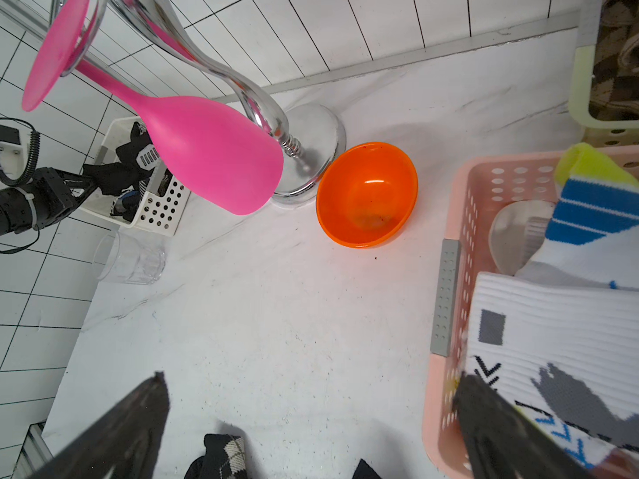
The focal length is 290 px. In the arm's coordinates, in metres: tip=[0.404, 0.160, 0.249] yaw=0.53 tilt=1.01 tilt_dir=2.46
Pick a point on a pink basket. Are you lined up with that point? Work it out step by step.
Pink basket: at (437, 396)
Spot straight below the gripper: (430, 384)
Gap right in the picture ≈ 0.018 m
Gap up in the picture ≈ -0.006 m
Picture right, in the arm's axes = (cos(yaw), sin(yaw)) = (cos(0.53), sin(0.53)) = (0.863, 0.506)
Picture up, in the arm's axes = (-sin(yaw), cos(yaw)) = (-0.506, 0.863)
Move = gap right × picture right + gap up × picture up = 0.018 × (0.863, 0.506) + (-0.006) × (-0.506, 0.863) = (0.019, 0.004) m
Goal = tip + move = (0.404, 0.160) + (0.019, 0.004) = (0.423, 0.164) m
Length of the move = √(0.019² + 0.004²) = 0.019 m
Lined up (within 0.02 m)? 0.019 < 0.02, so yes
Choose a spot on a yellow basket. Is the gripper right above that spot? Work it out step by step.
Yellow basket: at (579, 86)
Spot straight below the gripper: (430, 384)
Gap right in the picture ≈ 0.148 m
Gap up in the picture ≈ 0.182 m
Picture right, in the arm's axes = (cos(yaw), sin(yaw)) = (cos(0.53), sin(0.53)) = (0.863, 0.506)
Picture up, in the arm's axes = (-sin(yaw), cos(yaw)) = (-0.506, 0.863)
Move = gap right × picture right + gap up × picture up = 0.148 × (0.863, 0.506) + 0.182 × (-0.506, 0.863) = (0.036, 0.232) m
Goal = tip + move = (0.404, 0.160) + (0.036, 0.232) = (0.440, 0.392) m
Length of the move = √(0.036² + 0.232²) = 0.235 m
Lined up (within 0.02 m)? 0.235 ≥ 0.02, so no
